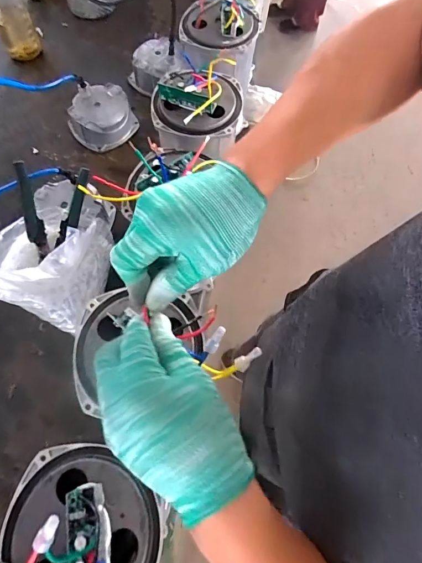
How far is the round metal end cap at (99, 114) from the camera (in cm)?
78.5
